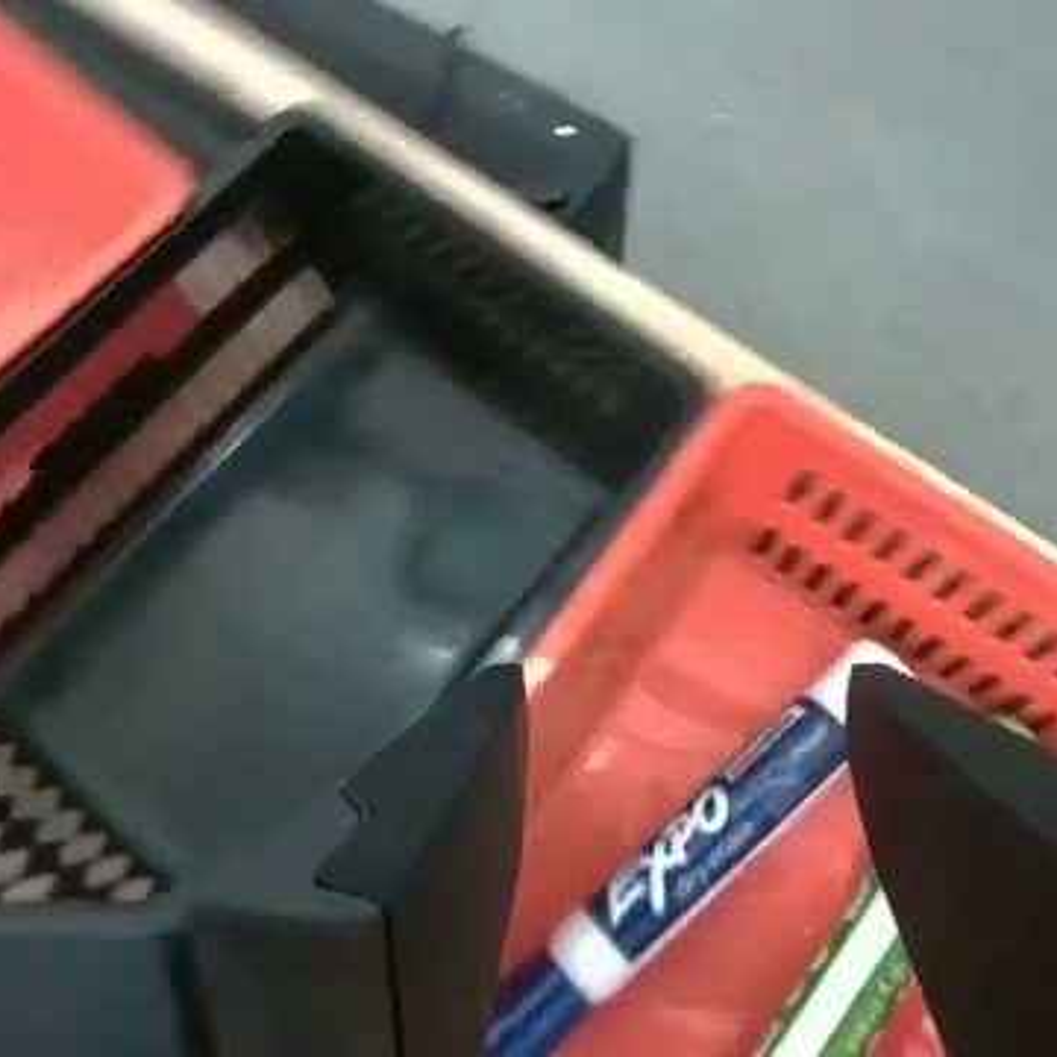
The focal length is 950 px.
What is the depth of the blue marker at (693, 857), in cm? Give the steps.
Actual size: about 1.6 cm
Edge pixels: (665, 828), (722, 887)
Apparent size = sqrt((722 - 665)^2 + (887 - 828)^2) = 82 px
Distance from the camera = focal length * actual size / apparent size = 950 * 1.6 / 82 = 18.5 cm
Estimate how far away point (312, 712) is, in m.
0.21
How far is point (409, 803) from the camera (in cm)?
7.2
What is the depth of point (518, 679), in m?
0.10
